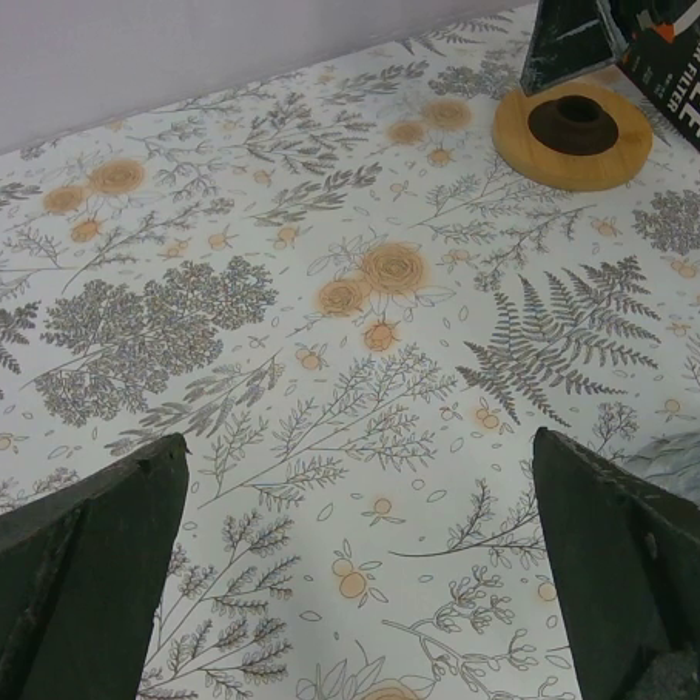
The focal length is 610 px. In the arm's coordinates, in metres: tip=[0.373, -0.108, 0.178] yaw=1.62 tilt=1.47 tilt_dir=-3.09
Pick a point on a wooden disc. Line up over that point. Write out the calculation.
Wooden disc: at (562, 170)
Where the gripper would land: (372, 610)
Error right in the picture ≈ 0.141 m
Error up in the picture ≈ 0.297 m
Picture right, in the arm's axes = (cos(yaw), sin(yaw)) = (cos(1.62), sin(1.62)) = (-0.049, 0.999)
Picture up, in the arm's axes = (-sin(yaw), cos(yaw)) = (-0.999, -0.049)
Move = error right · picture right + error up · picture up = 0.141 · (-0.049, 0.999) + 0.297 · (-0.999, -0.049) = (-0.304, 0.126) m
Target = tip + move = (0.373, -0.108) + (-0.304, 0.126) = (0.069, 0.018) m
Length of the move = √((-0.304)² + 0.126²) = 0.329 m
Lined up before the move (within 0.02 m)? 0.329 ≥ 0.02, so no
